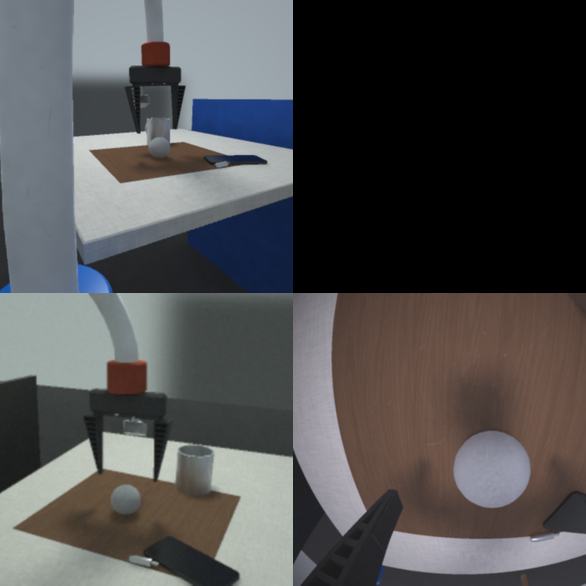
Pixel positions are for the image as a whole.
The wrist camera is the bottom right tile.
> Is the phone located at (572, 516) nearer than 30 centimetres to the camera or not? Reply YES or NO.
YES
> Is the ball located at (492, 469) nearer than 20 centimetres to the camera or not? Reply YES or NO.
YES
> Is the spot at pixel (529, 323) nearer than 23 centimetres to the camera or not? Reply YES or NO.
YES
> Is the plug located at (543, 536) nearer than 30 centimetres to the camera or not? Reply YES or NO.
YES
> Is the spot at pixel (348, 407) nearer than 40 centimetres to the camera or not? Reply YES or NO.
YES
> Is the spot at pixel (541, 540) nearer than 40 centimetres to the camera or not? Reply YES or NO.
YES
